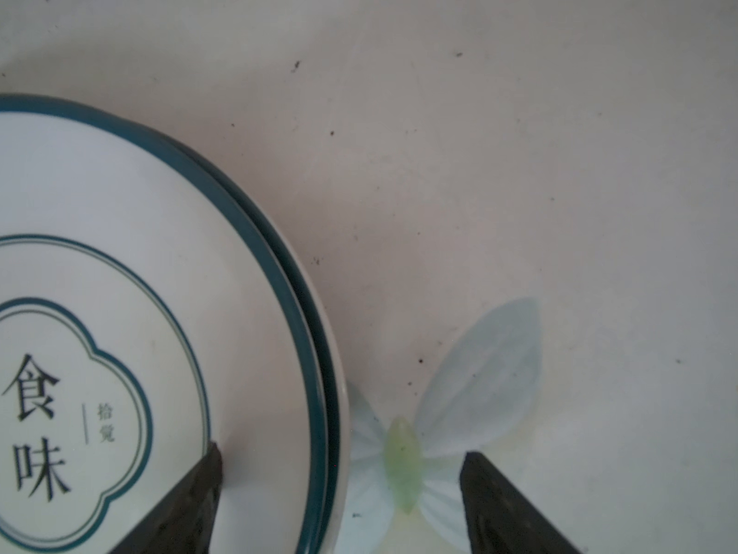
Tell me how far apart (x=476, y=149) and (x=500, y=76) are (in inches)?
0.95

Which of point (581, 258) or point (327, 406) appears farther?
point (581, 258)

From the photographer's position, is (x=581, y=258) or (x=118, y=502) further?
(x=581, y=258)

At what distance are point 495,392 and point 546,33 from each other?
0.115 metres

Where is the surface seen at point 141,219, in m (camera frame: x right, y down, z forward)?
(-0.064, -0.015, 0.082)

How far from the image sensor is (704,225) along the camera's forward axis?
0.113 m

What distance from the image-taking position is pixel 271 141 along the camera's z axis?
0.112 metres

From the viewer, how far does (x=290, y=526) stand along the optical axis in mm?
81

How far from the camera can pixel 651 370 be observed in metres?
0.112

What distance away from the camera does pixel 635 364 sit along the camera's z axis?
11.2cm

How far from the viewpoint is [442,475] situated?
0.110 metres

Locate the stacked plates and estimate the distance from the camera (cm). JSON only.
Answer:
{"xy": [52, 288], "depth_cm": 8.8}

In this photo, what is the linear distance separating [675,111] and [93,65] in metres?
0.205

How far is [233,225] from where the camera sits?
7.8 centimetres

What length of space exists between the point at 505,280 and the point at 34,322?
15.4 centimetres

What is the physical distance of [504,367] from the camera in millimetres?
111

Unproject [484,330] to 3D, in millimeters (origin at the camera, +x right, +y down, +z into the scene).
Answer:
(40, 18, 111)
